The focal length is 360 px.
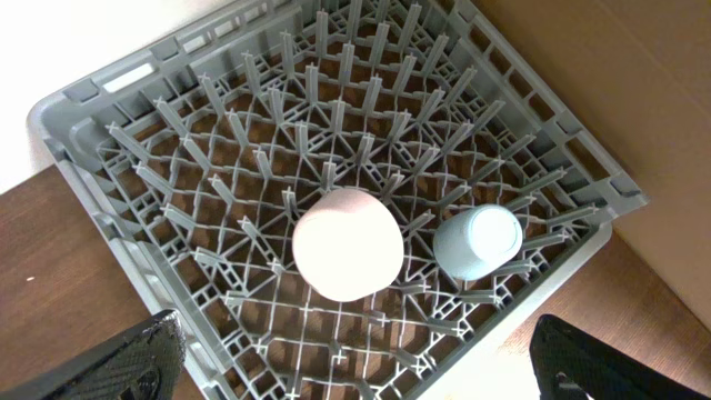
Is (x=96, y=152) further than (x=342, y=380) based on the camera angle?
Yes

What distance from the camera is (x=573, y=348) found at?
0.252 feet

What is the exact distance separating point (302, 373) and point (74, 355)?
0.25m

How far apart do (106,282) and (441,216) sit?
16.28 inches

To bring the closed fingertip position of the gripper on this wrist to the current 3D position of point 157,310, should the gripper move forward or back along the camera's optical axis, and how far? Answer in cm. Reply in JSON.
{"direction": "forward", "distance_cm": 22.5}

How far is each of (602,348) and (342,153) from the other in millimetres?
426

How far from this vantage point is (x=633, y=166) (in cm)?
43.9

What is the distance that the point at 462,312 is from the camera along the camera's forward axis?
440 mm

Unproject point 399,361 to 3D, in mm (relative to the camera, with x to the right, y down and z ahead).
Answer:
(54, 187, 413)

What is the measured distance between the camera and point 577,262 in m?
0.46

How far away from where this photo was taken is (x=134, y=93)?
428 mm

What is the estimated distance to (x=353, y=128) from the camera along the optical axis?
0.49 m

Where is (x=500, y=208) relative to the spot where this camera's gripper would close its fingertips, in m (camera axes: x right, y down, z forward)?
(0.147, -0.025, 0.262)

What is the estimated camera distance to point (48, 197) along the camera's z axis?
43.5 centimetres

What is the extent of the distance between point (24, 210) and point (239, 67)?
31.4 centimetres

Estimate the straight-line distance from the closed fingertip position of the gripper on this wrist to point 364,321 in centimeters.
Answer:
35.2

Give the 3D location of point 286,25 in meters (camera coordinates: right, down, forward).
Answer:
(-0.090, -0.236, 0.487)

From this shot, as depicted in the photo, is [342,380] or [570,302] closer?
[342,380]

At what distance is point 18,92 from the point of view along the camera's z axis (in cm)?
34.4

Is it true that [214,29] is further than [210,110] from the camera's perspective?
No

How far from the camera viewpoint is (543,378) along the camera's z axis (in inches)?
3.50

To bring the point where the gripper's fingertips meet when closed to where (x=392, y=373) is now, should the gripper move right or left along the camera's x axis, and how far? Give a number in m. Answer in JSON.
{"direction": "right", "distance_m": 0.047}

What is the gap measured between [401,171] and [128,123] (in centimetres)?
35.8

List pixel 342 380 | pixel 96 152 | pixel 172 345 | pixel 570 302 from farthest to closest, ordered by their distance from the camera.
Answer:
1. pixel 570 302
2. pixel 96 152
3. pixel 342 380
4. pixel 172 345

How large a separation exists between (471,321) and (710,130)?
313 millimetres

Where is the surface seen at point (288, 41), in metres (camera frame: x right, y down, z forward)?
(-0.079, -0.194, 0.444)

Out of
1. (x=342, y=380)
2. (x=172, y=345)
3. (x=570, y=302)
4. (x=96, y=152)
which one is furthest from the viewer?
(x=570, y=302)
